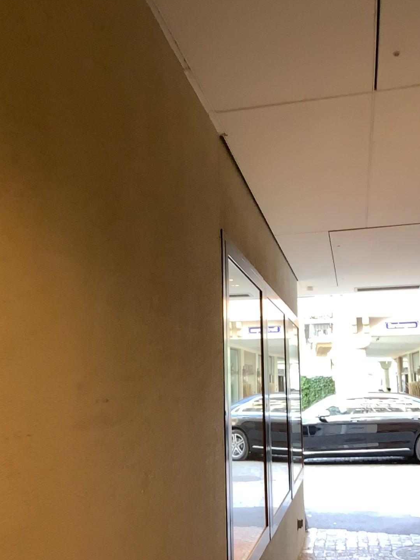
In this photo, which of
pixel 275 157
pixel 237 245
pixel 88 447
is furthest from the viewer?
pixel 237 245

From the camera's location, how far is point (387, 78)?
233 centimetres

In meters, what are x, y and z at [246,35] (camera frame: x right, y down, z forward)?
(0.12, -0.77, 2.03)

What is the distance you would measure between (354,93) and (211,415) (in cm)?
135

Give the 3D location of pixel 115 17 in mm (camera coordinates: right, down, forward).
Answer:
(-242, -669, 1640)

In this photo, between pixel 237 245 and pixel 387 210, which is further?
pixel 387 210

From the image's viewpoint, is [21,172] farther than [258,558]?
No

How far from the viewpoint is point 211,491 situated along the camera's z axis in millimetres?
2316

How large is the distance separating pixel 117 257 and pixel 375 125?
1.61 meters

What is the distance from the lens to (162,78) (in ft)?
6.64

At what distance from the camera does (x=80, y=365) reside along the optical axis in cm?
131

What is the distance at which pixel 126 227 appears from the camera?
1.63 metres

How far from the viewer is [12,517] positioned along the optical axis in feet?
3.34

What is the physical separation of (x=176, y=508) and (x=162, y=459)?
226 millimetres

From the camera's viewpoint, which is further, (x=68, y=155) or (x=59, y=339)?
(x=68, y=155)

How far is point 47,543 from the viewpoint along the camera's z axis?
112 centimetres

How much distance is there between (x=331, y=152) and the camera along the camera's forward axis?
3011 mm

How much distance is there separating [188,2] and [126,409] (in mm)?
1181

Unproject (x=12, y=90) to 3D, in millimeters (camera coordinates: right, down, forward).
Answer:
(-346, -331, 1120)

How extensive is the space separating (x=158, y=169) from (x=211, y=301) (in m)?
0.72

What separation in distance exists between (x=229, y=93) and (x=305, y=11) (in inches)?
22.5

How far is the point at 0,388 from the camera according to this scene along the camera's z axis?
1.02m

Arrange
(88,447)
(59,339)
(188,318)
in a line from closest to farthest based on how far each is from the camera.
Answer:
1. (59,339)
2. (88,447)
3. (188,318)
